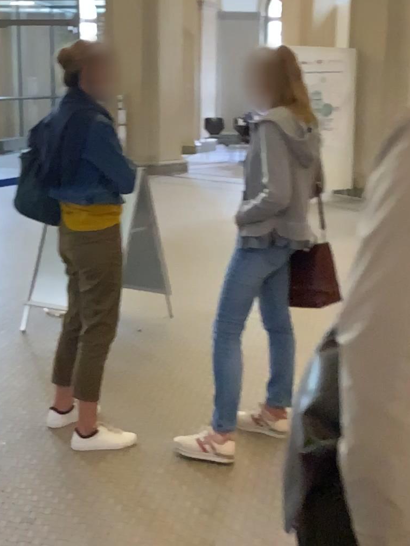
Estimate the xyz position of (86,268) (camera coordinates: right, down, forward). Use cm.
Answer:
(-48, -2, 347)

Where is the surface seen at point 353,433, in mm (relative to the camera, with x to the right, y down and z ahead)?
(204, 222, 1211)

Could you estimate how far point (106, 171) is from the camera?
3362 mm

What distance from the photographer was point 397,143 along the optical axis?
4.16 feet

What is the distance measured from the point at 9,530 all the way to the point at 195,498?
0.67 m

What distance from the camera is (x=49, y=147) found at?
3.36m

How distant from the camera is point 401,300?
118cm

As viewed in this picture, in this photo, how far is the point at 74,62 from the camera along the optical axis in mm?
3318

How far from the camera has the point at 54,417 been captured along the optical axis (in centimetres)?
385

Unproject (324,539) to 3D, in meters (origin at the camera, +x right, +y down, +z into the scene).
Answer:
(0.19, 0.42, 1.41)

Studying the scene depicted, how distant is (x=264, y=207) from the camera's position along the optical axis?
3349mm

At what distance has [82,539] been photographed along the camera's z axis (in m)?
2.89

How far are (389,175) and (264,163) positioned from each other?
80.1 inches

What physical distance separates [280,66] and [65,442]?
1.75 m

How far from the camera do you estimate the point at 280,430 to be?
3735 mm
